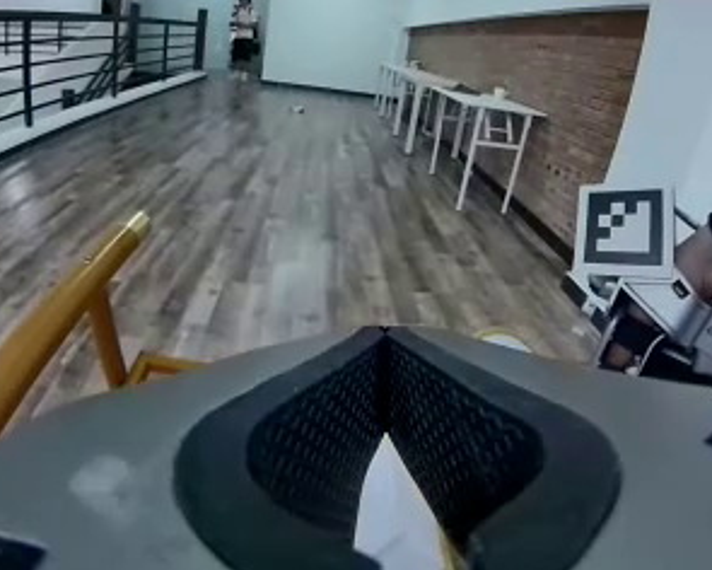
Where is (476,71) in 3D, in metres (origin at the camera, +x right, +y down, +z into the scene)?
(1.155, -1.946, 2.904)

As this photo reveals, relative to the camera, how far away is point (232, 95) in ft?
14.604

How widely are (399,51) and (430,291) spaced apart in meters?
4.620

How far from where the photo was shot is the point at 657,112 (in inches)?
41.14

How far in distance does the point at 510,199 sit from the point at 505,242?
24.05 inches

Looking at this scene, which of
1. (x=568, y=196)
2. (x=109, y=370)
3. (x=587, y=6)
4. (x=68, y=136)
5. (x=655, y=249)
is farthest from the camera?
(x=68, y=136)

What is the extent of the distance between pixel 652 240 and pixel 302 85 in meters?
5.632

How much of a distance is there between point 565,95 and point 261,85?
4.525 meters

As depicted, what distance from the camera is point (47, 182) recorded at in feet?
5.969

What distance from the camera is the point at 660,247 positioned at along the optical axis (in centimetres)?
18.9

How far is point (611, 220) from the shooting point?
0.213 meters

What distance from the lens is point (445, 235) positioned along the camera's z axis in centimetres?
208.0

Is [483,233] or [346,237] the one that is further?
[483,233]

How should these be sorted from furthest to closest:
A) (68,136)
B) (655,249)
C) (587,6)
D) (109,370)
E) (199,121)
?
1. (199,121)
2. (68,136)
3. (587,6)
4. (109,370)
5. (655,249)

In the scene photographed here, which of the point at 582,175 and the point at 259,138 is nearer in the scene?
the point at 582,175

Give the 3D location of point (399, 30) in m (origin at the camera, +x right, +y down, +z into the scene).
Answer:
(0.638, -3.724, 4.487)

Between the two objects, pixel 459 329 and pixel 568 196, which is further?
pixel 568 196

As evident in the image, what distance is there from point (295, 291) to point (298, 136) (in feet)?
7.383

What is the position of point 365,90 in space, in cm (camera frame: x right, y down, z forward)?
(12.9, -290.8, 499.1)

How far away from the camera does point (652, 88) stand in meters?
1.039

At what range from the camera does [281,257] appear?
1704 mm

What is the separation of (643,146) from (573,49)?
1.018 meters

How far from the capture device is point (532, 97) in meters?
2.147
